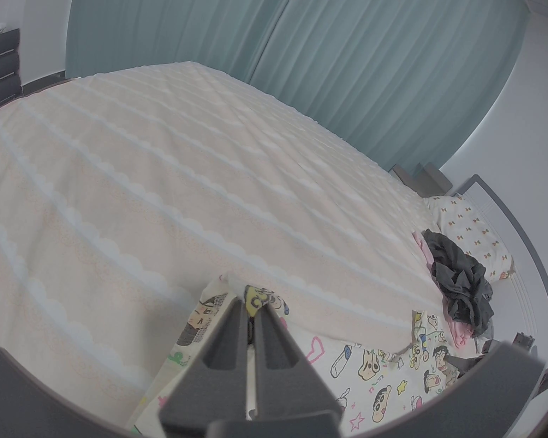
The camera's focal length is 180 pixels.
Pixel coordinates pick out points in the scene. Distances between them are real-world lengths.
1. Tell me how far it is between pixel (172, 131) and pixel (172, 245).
They're about 9.3 inches apart.
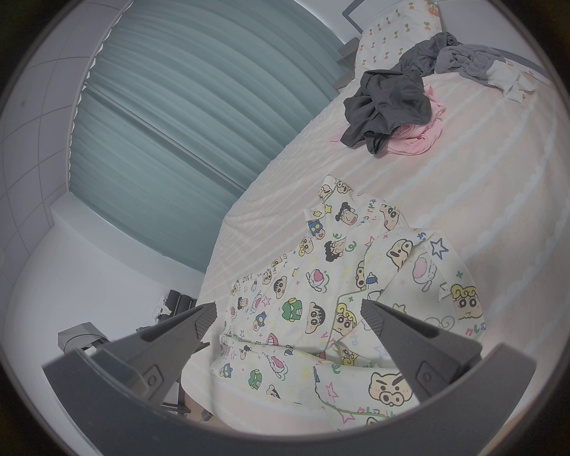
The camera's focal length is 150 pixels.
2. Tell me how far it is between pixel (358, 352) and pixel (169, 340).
They're about 9.1 inches apart.
